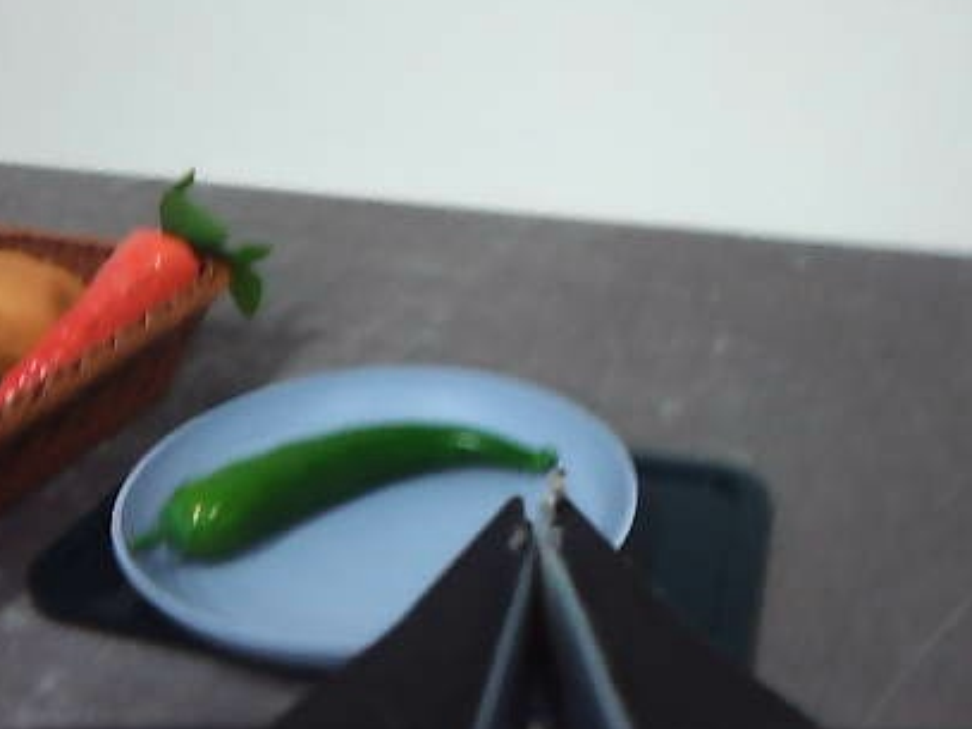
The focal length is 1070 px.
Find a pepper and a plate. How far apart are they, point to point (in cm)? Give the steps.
Pepper: pixel (240, 505), depth ≈ 40.3 cm
Plate: pixel (304, 601), depth ≈ 39.0 cm
Gap across the image ≈ 4.2 cm
Depth gap = 40.3 - 39.0 = 1.3 cm
Straight-line distance = sqrt(gap across the image^2 + depth gap^2) = sqrt(4.2^2 + 1.3^2) = 4.4 cm
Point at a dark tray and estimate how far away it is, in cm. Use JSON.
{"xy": [700, 534], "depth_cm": 43.2}
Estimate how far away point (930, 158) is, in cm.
70.5
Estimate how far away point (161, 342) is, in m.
0.502
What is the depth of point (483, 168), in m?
0.784
